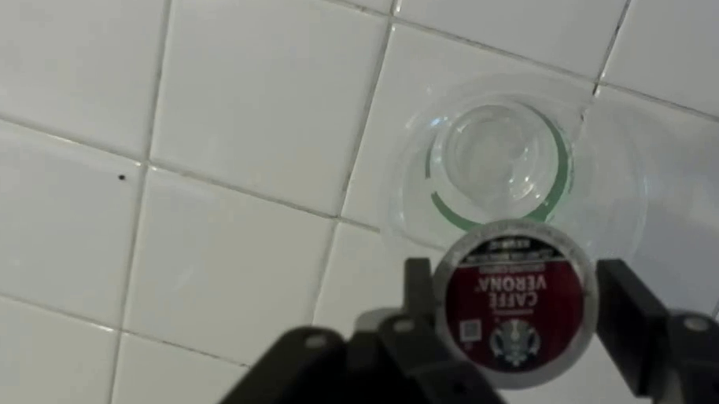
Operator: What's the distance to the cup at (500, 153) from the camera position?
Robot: Around 31.0 cm.
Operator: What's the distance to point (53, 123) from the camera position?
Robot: Around 34.6 cm.
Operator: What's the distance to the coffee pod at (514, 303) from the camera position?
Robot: Around 16.7 cm.
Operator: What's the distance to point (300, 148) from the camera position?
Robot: Around 32.8 cm.
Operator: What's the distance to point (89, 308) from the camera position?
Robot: Around 37.7 cm.
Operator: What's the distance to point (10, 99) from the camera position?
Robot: Around 34.6 cm.
